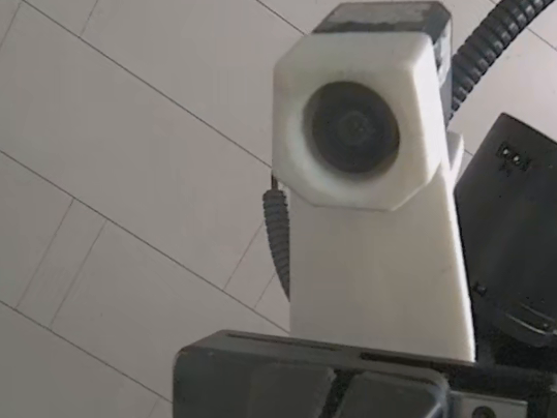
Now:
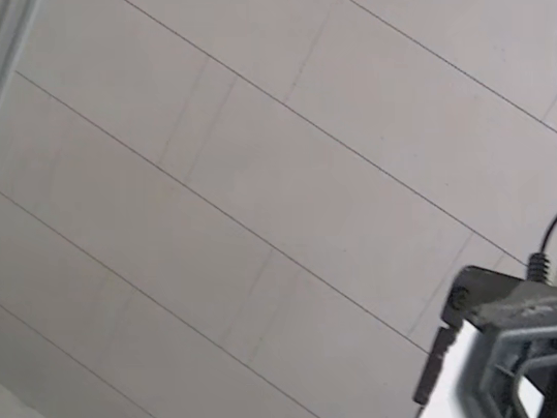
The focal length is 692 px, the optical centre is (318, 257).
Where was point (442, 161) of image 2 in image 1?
[255, 107]
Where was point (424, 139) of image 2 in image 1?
[236, 82]
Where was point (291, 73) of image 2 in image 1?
[86, 4]
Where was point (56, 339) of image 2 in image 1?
out of view
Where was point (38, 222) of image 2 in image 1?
out of view
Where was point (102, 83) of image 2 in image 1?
out of view
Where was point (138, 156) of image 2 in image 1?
out of view
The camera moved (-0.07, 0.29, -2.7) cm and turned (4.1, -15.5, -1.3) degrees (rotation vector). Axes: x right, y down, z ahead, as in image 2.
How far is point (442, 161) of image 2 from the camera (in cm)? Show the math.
Match in image 1: (255, 107)
Lens distortion: small, but non-square pixels can throw off triangulation
Estimated depth ≈ 68.9 cm
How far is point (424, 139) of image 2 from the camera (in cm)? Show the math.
Match in image 1: (236, 82)
Lens distortion: small, but non-square pixels can throw off triangulation
Estimated depth ≈ 68.9 cm
